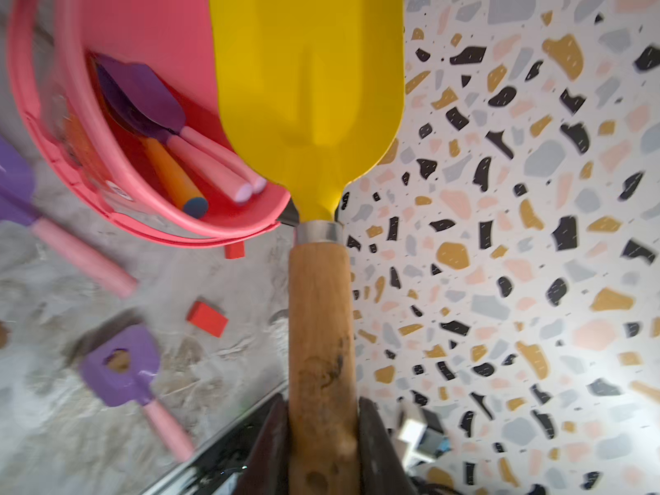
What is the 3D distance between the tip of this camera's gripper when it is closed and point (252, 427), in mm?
497

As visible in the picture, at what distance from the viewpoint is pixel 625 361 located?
48.2 cm

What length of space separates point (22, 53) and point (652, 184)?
0.758 m

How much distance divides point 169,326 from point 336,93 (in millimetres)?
382

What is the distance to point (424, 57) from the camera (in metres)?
0.571

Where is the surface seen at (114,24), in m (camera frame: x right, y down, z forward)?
(-0.198, -0.190, 0.257)

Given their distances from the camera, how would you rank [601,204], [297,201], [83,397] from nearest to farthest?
[297,201] → [83,397] → [601,204]

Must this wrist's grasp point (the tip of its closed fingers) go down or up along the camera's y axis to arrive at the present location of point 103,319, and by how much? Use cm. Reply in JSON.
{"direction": "down", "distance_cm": 2.3}

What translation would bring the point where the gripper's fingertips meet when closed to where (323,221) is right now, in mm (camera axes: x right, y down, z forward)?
(-1, -62, 4)

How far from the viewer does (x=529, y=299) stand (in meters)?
0.534

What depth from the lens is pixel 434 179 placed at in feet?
1.931

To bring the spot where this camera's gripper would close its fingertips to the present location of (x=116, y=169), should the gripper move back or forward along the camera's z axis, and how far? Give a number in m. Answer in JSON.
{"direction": "forward", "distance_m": 0.080}

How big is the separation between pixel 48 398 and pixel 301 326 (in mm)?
359

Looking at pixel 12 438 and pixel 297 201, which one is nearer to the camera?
pixel 297 201

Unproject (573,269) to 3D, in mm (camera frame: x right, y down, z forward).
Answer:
(433, 38, 502)

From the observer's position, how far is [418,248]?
619mm

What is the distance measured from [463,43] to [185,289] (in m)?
0.632

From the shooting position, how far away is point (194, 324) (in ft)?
1.295

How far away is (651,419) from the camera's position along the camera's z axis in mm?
472

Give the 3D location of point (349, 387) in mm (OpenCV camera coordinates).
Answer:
(5, 38, 79)

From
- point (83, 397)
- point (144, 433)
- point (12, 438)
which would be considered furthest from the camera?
point (144, 433)

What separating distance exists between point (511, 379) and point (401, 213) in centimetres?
38.8

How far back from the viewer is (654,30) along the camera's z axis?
1.410 feet

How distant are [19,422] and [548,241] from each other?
76.2 cm

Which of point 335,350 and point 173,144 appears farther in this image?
point 173,144

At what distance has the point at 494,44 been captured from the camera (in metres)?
0.517
